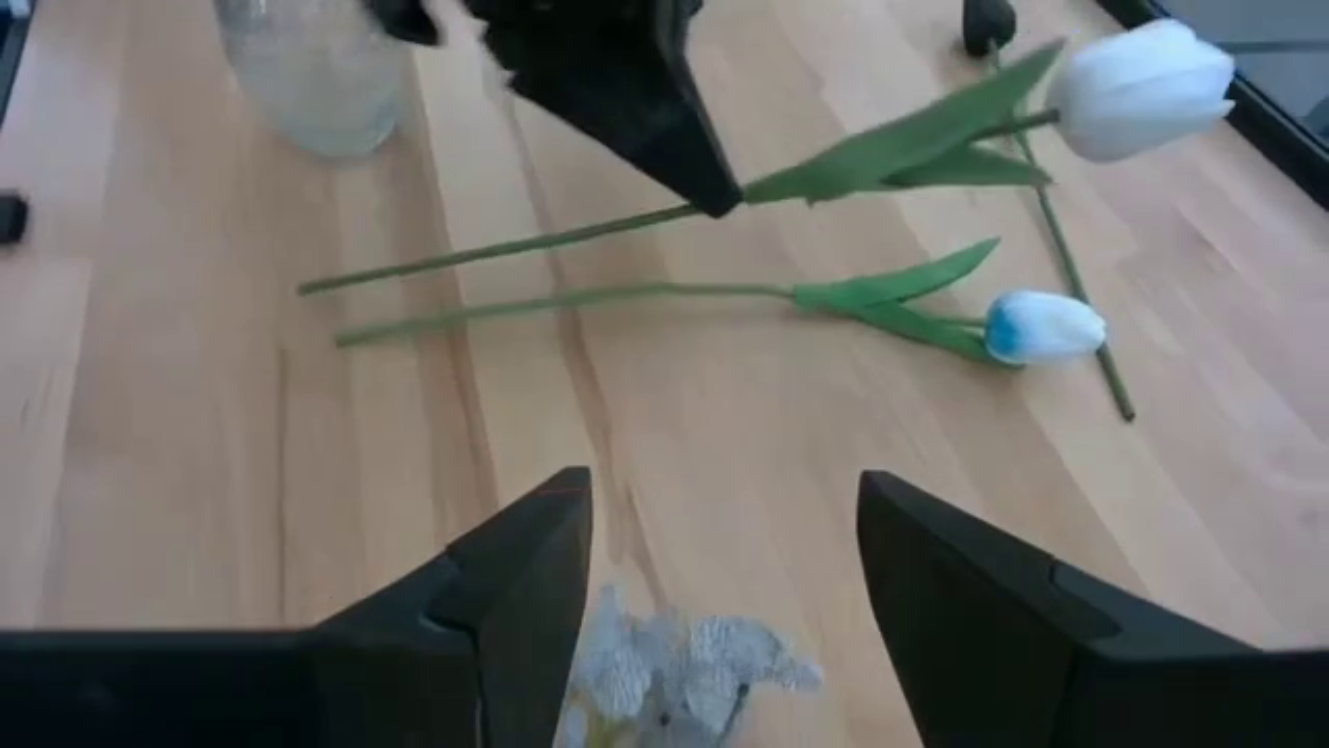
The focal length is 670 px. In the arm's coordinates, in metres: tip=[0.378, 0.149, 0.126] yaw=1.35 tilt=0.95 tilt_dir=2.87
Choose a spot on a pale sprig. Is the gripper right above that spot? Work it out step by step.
Pale sprig: at (675, 663)
Going straight down, the gripper lands at: (677, 633)
Offset right in the image ≈ 0.000 m
Offset up in the image ≈ -0.008 m
Image right, in the arm's axes = (cos(yaw), sin(yaw)) = (cos(1.35), sin(1.35)) = (0.219, 0.976)
Image up, in the arm's axes = (-sin(yaw), cos(yaw)) = (-0.976, 0.219)
Move = offset right × image right + offset up × image up = 0.000 × (0.219, 0.976) + (-0.008) × (-0.976, 0.219) = (0.008, -0.002) m
New position = tip + move = (0.378, 0.149) + (0.008, -0.002) = (0.386, 0.147) m
Length of the move = √(0.008² + (-0.002)²) = 0.008 m
Lined up (within 0.02 m)? 0.008 < 0.02, so yes
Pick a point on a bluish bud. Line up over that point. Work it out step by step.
Bluish bud: at (1039, 329)
Going straight down, the gripper lands at: (677, 633)
Offset right in the image ≈ 0.159 m
Offset up in the image ≈ 0.133 m
Image right, in the arm's axes = (cos(yaw), sin(yaw)) = (cos(1.35), sin(1.35)) = (0.219, 0.976)
Image up, in the arm's axes = (-sin(yaw), cos(yaw)) = (-0.976, 0.219)
Move = offset right × image right + offset up × image up = 0.159 × (0.219, 0.976) + 0.133 × (-0.976, 0.219) = (-0.095, 0.184) m
New position = tip + move = (0.378, 0.149) + (-0.095, 0.184) = (0.283, 0.333) m
Length of the move = √((-0.095)² + 0.184²) = 0.207 m
Lined up before moving (within 0.02 m)? 0.207 ≥ 0.02, so no
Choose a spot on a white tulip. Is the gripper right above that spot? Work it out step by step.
White tulip: at (1132, 92)
Going straight down, the gripper lands at: (677, 633)
Offset right in the image ≈ 0.149 m
Offset up in the image ≈ 0.163 m
Image right, in the arm's axes = (cos(yaw), sin(yaw)) = (cos(1.35), sin(1.35)) = (0.219, 0.976)
Image up, in the arm's axes = (-sin(yaw), cos(yaw)) = (-0.976, 0.219)
Move = offset right × image right + offset up × image up = 0.149 × (0.219, 0.976) + 0.163 × (-0.976, 0.219) = (-0.126, 0.181) m
New position = tip + move = (0.378, 0.149) + (-0.126, 0.181) = (0.252, 0.330) m
Length of the move = √((-0.126)² + 0.181²) = 0.221 m
Lined up (within 0.02 m)? 0.221 ≥ 0.02, so no
